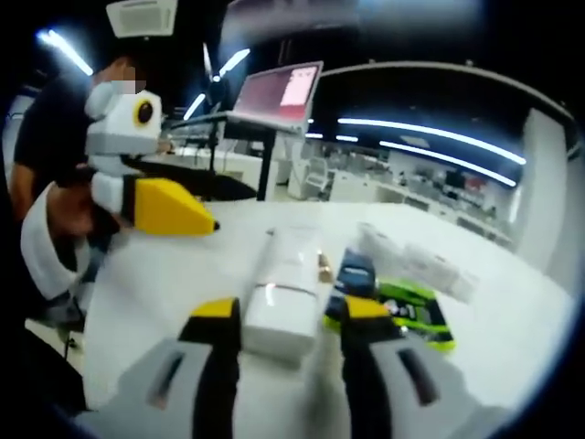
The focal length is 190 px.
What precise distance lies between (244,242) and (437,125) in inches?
187.67

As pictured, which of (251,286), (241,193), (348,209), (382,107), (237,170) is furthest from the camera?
(382,107)

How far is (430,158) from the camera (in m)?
3.754

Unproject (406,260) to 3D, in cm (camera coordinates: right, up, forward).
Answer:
(13.6, -5.1, 19.3)

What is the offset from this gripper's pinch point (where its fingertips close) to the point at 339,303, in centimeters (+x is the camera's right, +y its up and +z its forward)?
(2.8, -1.4, 1.3)

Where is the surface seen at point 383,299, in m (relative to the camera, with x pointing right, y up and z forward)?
(0.083, -0.074, 0.145)

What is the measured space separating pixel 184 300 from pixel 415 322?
7.17 inches

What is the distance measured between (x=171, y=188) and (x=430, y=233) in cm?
56.3

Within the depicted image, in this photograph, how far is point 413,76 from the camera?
6.703ft

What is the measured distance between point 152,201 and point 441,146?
529.7 cm

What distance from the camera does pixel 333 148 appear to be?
4651mm

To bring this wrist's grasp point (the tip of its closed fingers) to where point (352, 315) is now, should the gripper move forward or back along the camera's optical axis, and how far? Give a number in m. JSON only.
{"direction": "back", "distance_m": 0.050}

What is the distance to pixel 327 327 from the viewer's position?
4.55 inches

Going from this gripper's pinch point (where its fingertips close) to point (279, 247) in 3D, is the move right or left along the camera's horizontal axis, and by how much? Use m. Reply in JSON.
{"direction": "left", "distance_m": 0.021}

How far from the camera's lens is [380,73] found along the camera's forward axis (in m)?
2.474

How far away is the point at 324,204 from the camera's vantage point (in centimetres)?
49.3

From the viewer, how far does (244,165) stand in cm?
180.9

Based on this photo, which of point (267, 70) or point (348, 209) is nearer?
point (348, 209)

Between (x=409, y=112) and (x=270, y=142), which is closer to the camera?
(x=270, y=142)

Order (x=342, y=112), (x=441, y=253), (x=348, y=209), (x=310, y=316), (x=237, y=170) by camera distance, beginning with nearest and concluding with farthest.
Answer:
(x=310, y=316)
(x=441, y=253)
(x=348, y=209)
(x=237, y=170)
(x=342, y=112)

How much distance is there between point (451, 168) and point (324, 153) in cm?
339.8

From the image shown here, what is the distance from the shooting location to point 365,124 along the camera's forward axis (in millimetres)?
4374

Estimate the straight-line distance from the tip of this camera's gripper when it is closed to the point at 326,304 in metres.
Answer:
0.025

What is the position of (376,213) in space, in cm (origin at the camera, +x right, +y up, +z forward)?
(24.6, 1.0, 51.4)

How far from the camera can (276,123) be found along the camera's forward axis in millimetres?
406

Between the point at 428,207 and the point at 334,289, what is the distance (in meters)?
2.470

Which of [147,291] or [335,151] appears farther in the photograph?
[335,151]
